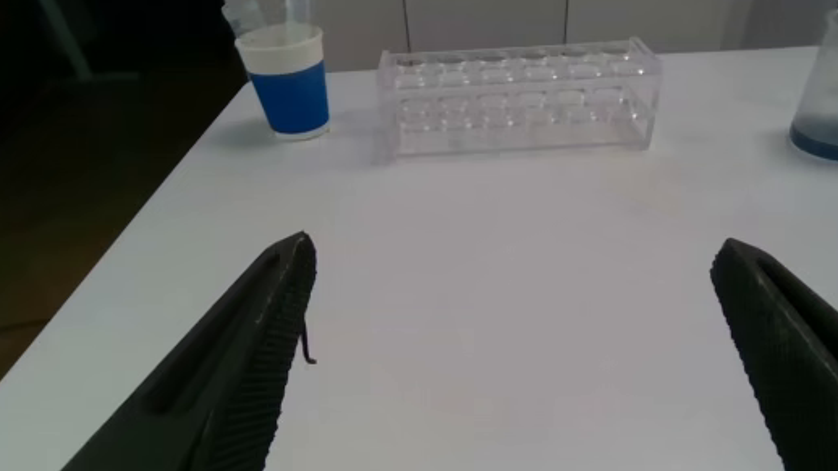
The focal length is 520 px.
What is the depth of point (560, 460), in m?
0.24
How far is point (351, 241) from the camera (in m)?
0.38
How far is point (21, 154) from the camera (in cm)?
223.2
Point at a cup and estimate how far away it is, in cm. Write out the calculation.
Pixel: (282, 47)
Endpoints: (277, 24), (288, 137)
Size in pixels = √((288 − 277)² + (137 − 24)²) = 114 px
Real size ≈ 10.0 cm
Distance from the camera = focal length × real size / size in pixels = 520 × 10.0 / 114 = 45.6 cm
